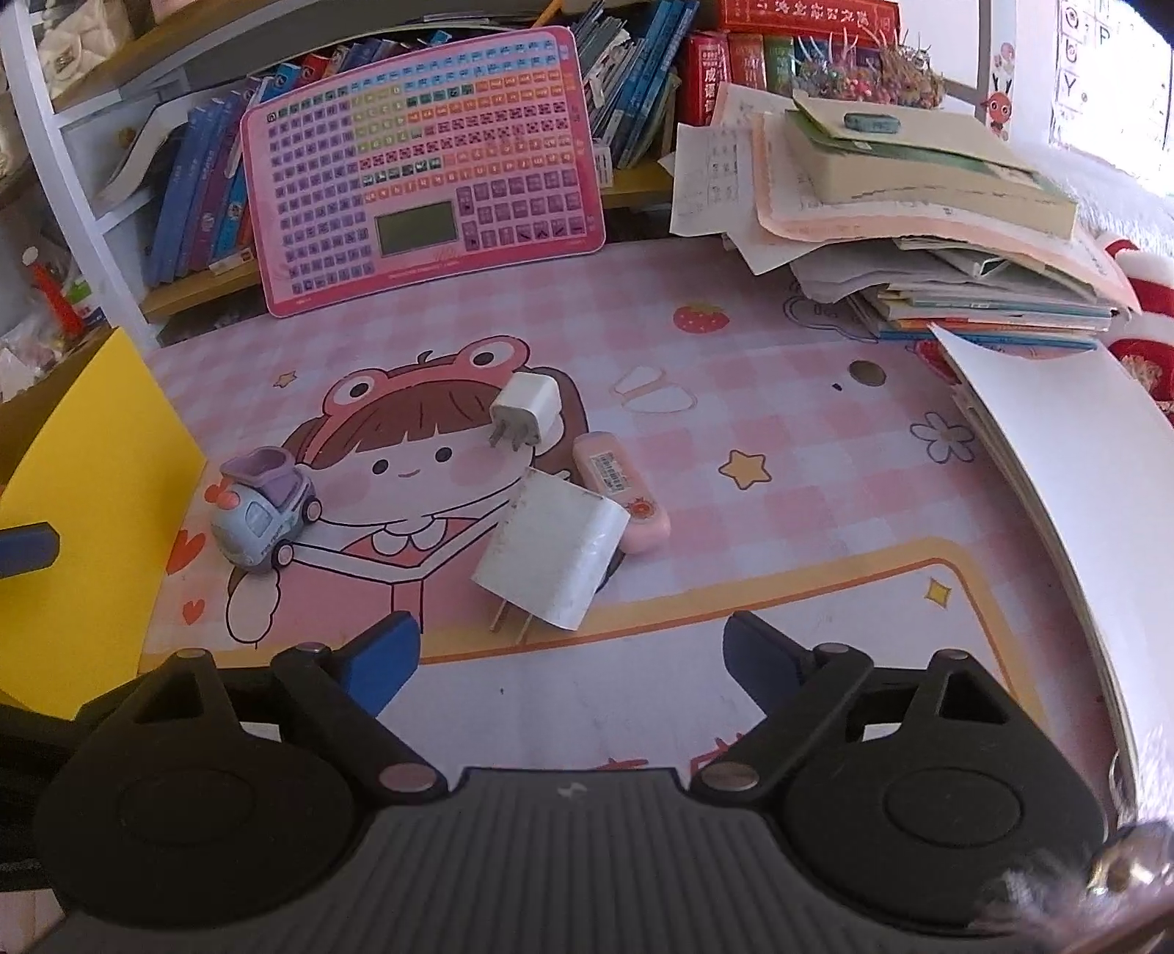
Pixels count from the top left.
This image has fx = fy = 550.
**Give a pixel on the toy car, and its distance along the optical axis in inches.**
(265, 514), 9.4 inches

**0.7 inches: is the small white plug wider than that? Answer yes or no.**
yes

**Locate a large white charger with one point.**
(551, 551)

